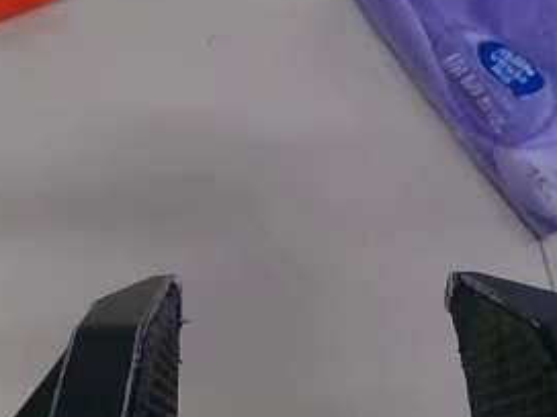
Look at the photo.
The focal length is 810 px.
<question>In this image, which is closer: pixel (543, 17) or pixel (107, 334)?</question>
<answer>It looks like pixel (107, 334) is nearer.</answer>
<question>how far pixel (543, 17) from pixel (494, 205)
In meters, please.</question>
<answer>Close to 0.068 m.</answer>
<question>Guess how far pixel (435, 9) is from the lens. In meters, please.</question>
<answer>Roughly 0.294 m.</answer>
<question>For the log: distance between pixel (357, 76) and pixel (107, 334) (meters)?</question>
<answer>approx 0.235 m</answer>
<question>Find the distance between pixel (549, 234) and the camera. In meters, please.</question>
<answer>The camera is 0.295 m from pixel (549, 234).</answer>
<question>How far from the camera would you say pixel (510, 342) is (meters)?</question>
<answer>Pixel (510, 342) sits about 0.083 m away.</answer>
